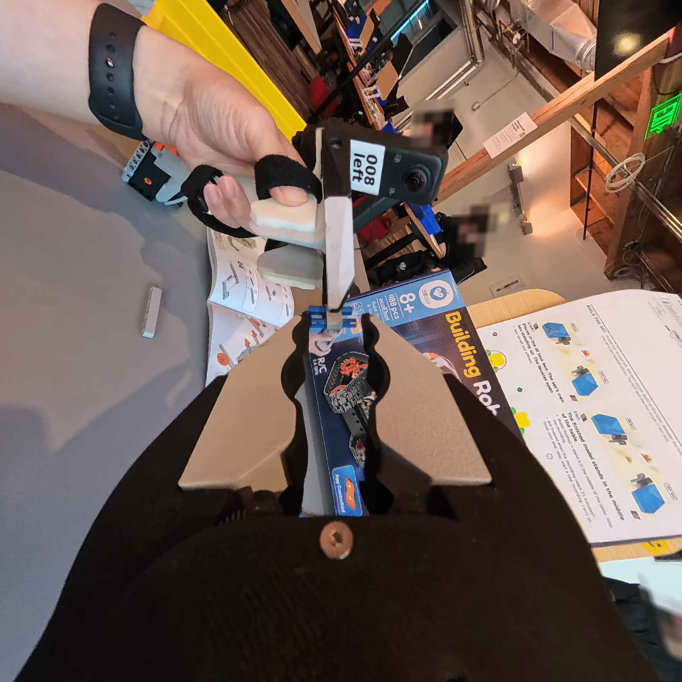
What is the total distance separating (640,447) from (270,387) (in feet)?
1.51

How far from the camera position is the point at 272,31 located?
361.7cm

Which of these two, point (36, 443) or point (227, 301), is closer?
point (36, 443)

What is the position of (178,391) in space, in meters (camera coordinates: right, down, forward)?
(-0.150, 0.047, 0.264)

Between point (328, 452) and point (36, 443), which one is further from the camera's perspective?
point (328, 452)

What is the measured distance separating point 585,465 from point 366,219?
0.65m

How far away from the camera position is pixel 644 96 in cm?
287.1

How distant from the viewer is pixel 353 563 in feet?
0.15

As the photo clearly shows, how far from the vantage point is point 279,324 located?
0.41 meters

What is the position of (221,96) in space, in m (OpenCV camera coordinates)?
(-0.073, -0.150, 0.175)

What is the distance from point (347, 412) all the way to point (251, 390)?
0.944 ft

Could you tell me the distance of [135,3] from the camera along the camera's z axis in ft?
3.51

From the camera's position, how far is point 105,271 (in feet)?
0.84

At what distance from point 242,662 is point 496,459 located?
6.0 cm

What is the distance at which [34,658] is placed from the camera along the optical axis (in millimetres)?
41

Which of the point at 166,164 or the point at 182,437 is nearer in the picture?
the point at 182,437

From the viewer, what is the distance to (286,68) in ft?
11.43

